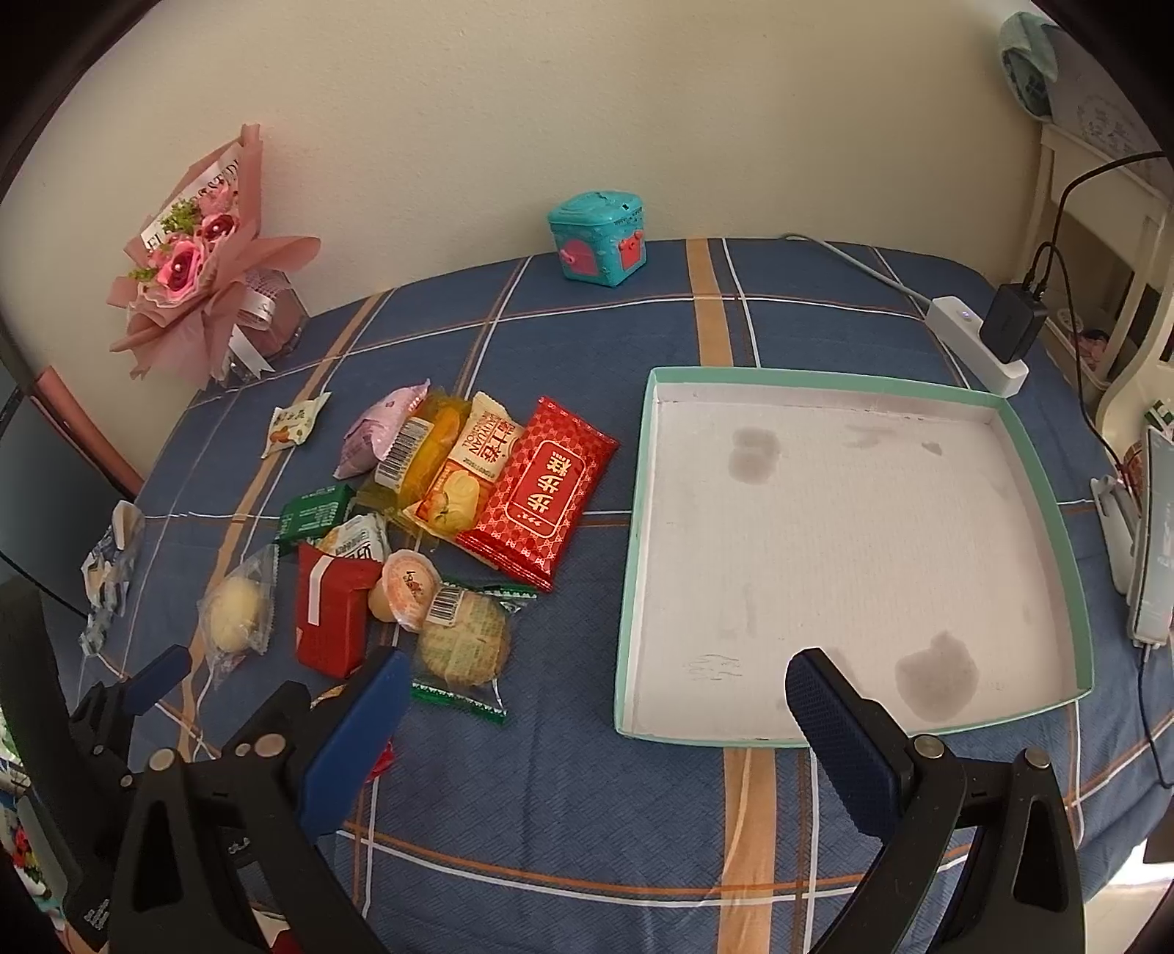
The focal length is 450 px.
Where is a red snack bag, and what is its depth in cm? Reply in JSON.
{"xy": [560, 455], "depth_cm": 28.0}
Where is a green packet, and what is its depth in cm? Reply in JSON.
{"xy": [462, 643], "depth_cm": 22.5}
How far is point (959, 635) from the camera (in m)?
0.190
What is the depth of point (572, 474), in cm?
27.9
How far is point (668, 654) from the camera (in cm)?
22.4
